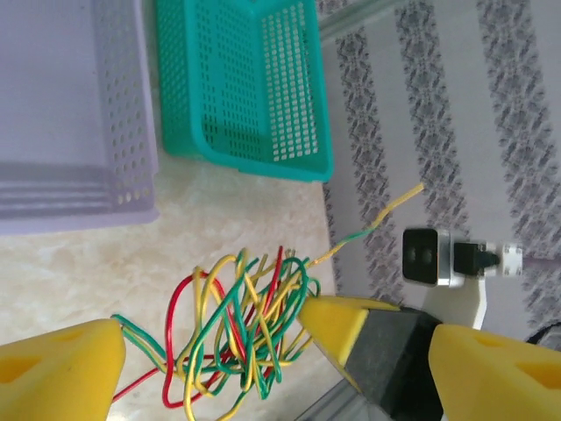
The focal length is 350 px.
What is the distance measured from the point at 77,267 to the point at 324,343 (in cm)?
25.4

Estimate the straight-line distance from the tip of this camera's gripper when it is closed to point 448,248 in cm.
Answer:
17.8

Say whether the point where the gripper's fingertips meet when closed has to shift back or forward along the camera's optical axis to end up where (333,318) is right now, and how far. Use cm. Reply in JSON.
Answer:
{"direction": "forward", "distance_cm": 10.8}

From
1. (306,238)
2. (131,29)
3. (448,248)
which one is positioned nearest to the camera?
(448,248)

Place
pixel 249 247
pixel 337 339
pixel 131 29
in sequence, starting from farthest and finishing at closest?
pixel 249 247
pixel 131 29
pixel 337 339

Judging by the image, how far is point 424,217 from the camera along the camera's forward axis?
2.140 feet

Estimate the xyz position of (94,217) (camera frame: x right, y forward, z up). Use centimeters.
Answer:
(-14.0, 26.6, -0.4)

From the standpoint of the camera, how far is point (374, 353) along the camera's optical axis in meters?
0.198

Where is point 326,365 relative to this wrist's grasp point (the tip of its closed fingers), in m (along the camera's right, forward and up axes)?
(0.094, 0.534, -0.243)

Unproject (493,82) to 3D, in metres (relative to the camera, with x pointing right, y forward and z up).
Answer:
(0.370, 0.575, 0.221)

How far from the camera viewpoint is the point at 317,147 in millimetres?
528

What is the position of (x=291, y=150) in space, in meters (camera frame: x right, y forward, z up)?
(0.027, 0.549, 0.100)

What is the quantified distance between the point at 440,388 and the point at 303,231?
540 mm

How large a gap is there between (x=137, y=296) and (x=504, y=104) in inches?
24.63

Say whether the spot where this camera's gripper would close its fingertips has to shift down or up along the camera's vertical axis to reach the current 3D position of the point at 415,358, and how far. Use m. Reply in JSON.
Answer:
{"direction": "down", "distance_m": 0.052}

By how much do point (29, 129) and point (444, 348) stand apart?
1.197 feet

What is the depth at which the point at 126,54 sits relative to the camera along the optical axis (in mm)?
332

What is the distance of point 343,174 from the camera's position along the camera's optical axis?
0.754 metres

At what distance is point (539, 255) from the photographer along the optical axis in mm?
543

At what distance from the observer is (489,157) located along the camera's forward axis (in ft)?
1.909

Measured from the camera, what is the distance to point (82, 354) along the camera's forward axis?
0.076m

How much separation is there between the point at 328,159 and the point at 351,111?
273 mm

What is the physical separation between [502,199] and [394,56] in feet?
1.109

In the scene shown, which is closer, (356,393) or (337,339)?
(337,339)

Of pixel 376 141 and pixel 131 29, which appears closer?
pixel 131 29

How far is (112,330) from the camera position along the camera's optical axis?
0.291ft

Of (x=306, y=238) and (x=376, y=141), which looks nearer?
(x=306, y=238)
